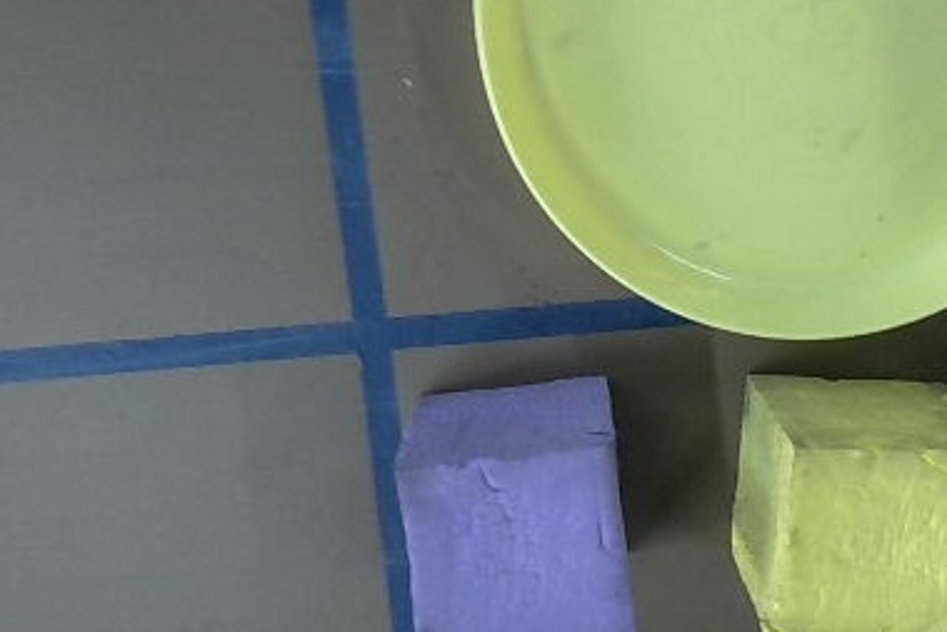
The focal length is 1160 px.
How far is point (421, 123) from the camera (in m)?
0.323
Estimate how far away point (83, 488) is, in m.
0.348
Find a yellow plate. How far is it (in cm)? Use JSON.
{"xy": [823, 1], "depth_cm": 31.5}
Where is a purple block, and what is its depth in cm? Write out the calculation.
Pixel: (505, 470)
Edge pixels: (408, 537), (620, 513)
Span in the image = √((620 − 408)² + (537 − 513)²) = 213 px
Real span ≈ 5.4 cm
Distance = focal length × real span / span in the image = 1160 × 5.4 / 213 = 29.4 cm
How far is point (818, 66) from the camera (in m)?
0.320
